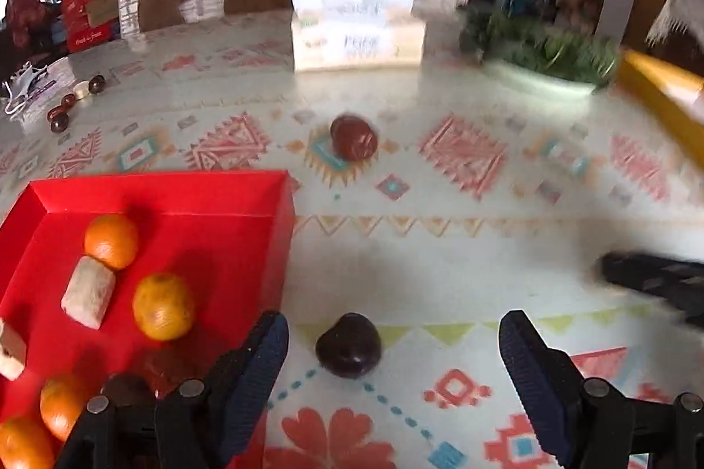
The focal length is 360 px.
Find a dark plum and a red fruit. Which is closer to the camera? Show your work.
Dark plum: pixel (348, 346), depth ~ 13.7 cm
Red fruit: pixel (354, 137), depth ~ 22.7 cm
Comparison: 13.7 < 22.7
Answer: dark plum
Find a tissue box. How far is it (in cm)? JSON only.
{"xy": [359, 33], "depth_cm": 32.6}
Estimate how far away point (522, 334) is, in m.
0.089
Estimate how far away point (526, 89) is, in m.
0.360
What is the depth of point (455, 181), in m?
0.243
